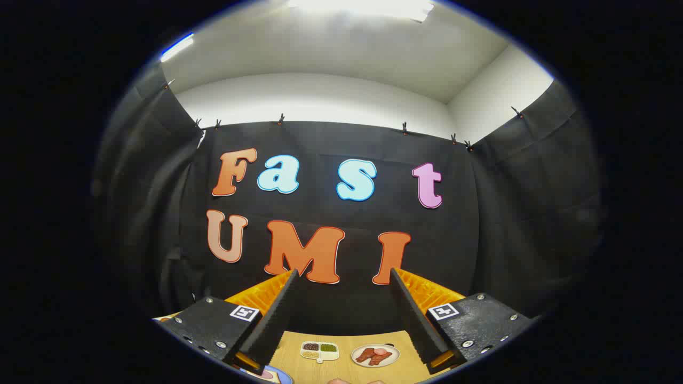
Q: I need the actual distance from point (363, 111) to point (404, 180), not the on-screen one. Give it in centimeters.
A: 109.9cm
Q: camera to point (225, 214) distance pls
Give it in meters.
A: 0.775m
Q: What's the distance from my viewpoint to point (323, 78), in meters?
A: 1.559m
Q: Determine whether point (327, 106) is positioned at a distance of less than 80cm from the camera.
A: no
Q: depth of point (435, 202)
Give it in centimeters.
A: 81.2cm
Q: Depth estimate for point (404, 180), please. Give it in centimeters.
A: 84.1cm
